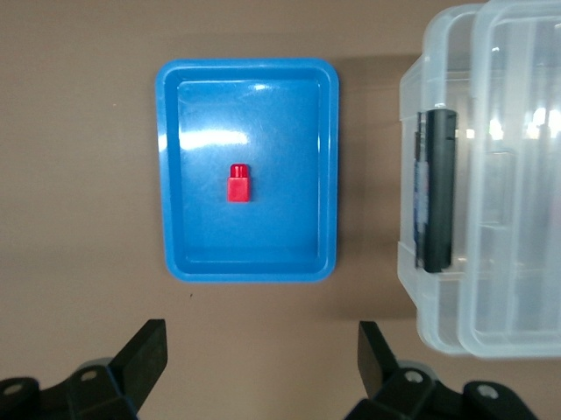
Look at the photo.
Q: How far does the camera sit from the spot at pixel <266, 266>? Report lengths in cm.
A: 55.2 cm
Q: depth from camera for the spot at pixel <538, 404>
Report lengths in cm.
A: 60.3 cm
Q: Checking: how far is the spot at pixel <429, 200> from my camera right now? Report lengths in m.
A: 0.369 m
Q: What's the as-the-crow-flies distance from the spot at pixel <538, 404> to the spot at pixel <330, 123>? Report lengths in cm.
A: 62.0 cm
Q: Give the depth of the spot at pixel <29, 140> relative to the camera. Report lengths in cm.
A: 52.6 cm
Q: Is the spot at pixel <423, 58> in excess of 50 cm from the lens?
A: Nope
